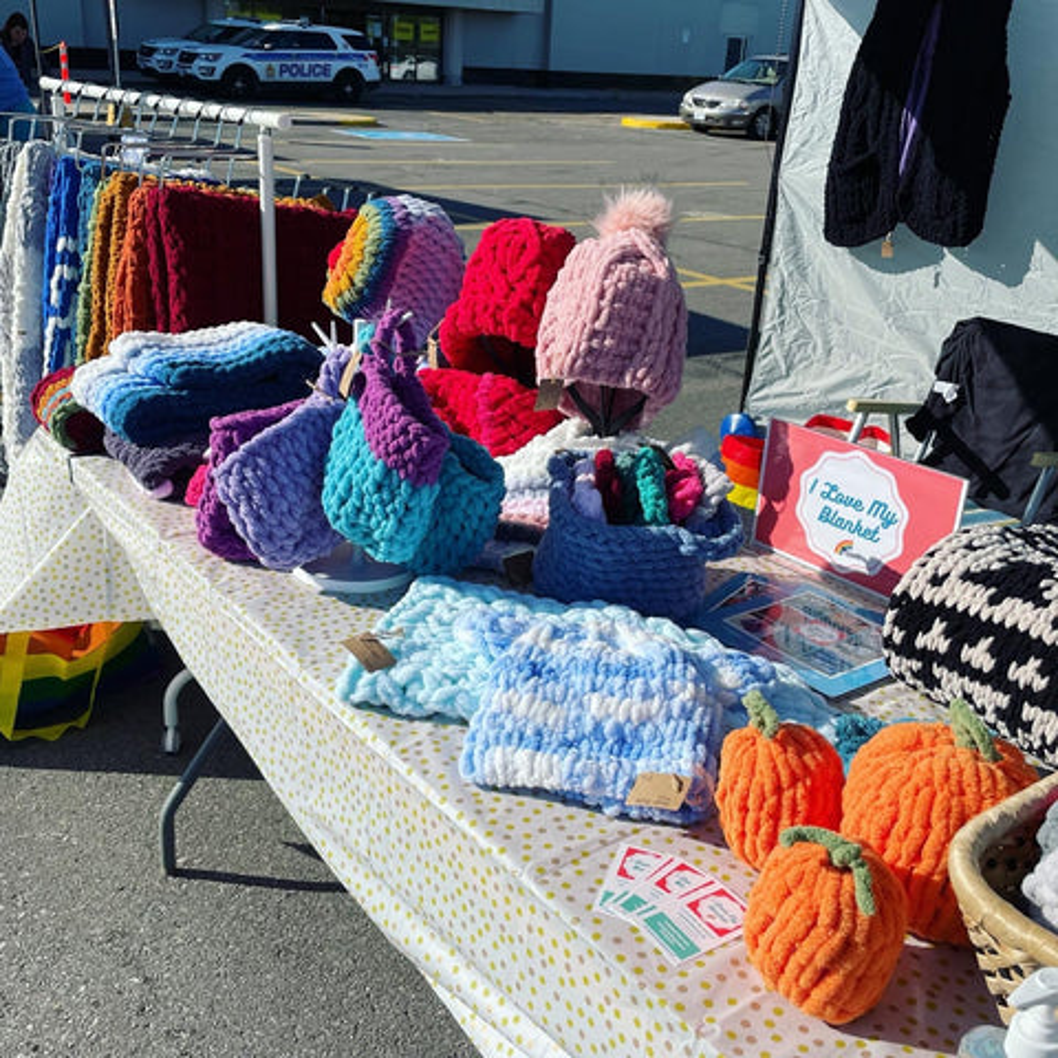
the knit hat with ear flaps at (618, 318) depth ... 81.8 inches
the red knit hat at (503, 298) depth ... 92.4 inches
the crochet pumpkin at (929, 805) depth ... 57.3 inches
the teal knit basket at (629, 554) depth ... 74.5 inches
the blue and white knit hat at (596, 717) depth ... 63.9 inches
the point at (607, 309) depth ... 81.5 inches
